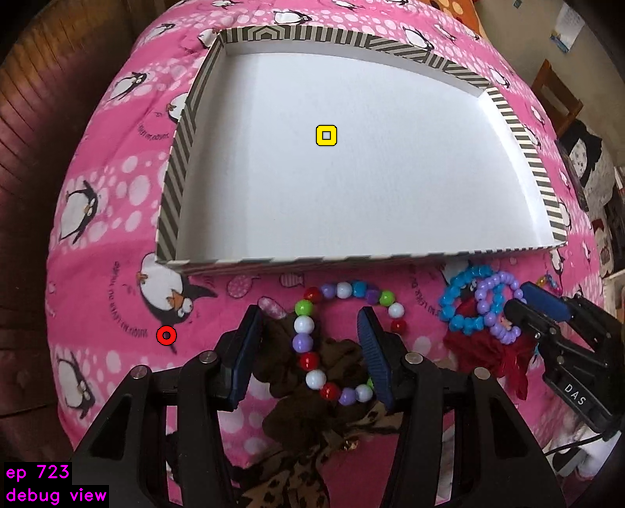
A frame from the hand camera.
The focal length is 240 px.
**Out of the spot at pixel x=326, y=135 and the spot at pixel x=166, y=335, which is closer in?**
The spot at pixel x=166, y=335

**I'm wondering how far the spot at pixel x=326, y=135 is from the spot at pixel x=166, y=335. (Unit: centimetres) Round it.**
17 centimetres

